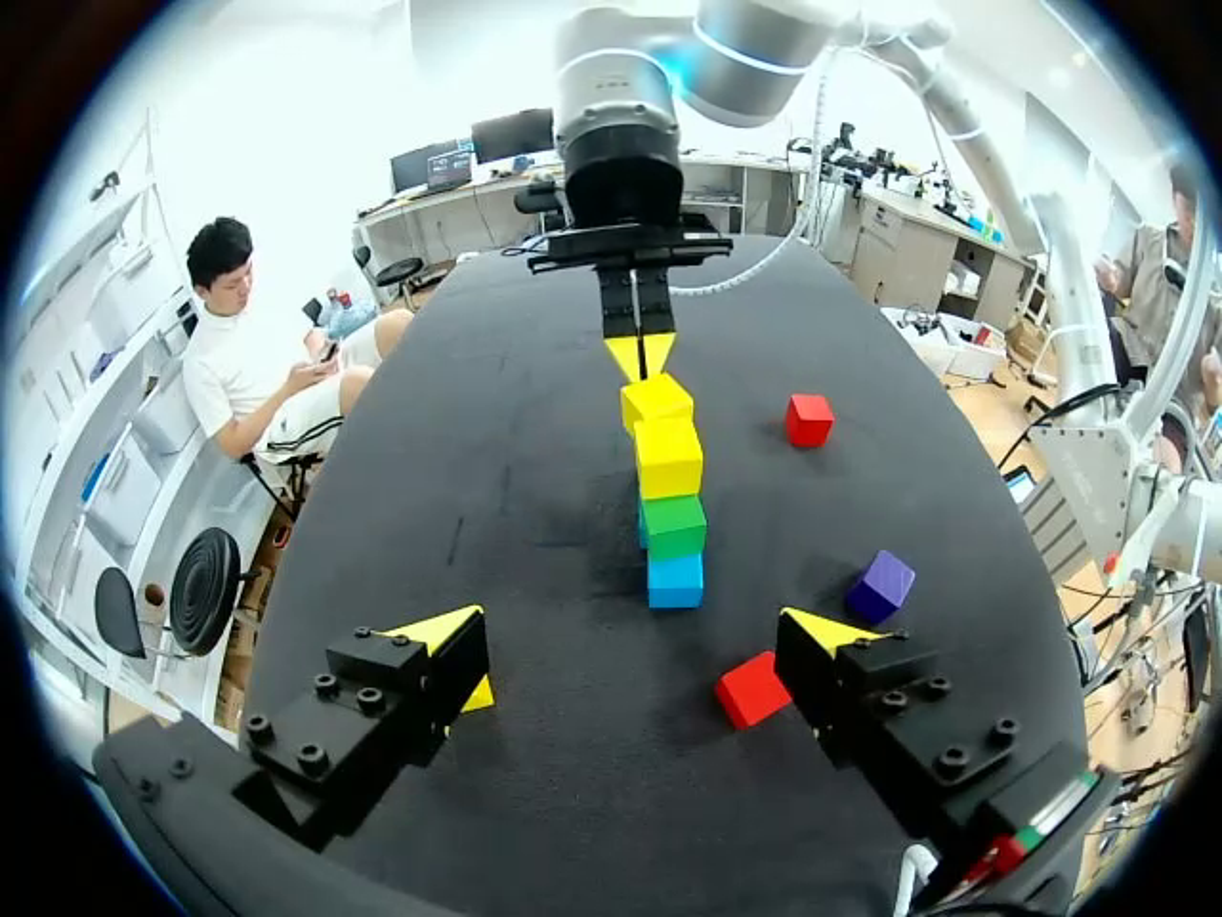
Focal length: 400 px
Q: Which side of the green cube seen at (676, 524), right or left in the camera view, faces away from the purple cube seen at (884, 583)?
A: left
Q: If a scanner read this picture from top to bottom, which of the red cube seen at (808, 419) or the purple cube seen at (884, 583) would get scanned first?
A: the red cube
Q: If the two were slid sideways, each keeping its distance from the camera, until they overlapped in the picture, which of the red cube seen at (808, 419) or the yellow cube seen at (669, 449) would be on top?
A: the yellow cube
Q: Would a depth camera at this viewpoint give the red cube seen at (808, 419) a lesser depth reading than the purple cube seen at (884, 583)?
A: no
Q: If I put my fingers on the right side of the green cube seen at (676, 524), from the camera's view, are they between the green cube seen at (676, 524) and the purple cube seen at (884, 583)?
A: yes
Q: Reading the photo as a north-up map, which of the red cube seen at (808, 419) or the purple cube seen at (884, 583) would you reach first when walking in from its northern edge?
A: the red cube
